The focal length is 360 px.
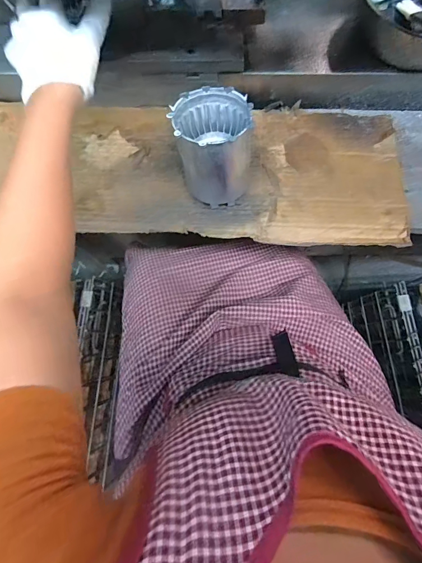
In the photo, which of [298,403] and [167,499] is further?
[298,403]

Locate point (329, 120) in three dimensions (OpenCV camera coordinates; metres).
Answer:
(0.180, -0.245, 0.496)

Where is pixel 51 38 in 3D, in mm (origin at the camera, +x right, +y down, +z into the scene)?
(-169, -260, 360)

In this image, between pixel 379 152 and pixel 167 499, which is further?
pixel 379 152

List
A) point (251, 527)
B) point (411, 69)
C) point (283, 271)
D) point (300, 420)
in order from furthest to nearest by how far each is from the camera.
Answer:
point (283, 271) > point (411, 69) > point (300, 420) > point (251, 527)

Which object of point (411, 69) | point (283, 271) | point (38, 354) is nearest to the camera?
point (38, 354)

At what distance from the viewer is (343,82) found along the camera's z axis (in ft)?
1.61

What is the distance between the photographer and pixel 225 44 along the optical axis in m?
0.46

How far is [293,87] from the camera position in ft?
1.67

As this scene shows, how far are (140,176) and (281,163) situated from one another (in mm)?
203

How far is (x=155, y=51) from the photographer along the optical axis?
471 millimetres

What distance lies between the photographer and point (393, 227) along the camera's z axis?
45.9cm

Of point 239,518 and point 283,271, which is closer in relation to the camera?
point 239,518

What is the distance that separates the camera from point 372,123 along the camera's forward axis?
1.628 feet

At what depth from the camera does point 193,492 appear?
0.25 metres

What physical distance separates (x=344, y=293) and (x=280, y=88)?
907 millimetres

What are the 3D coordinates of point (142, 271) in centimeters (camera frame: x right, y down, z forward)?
(-12.4, -2.6, 68.3)

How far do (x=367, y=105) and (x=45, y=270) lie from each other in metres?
0.53

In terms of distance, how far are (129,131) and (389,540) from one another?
52.5 centimetres

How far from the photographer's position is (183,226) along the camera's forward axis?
483 millimetres

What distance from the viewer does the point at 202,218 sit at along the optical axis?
1.592 ft

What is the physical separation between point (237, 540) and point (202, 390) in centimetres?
24.0

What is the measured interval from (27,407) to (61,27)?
364mm
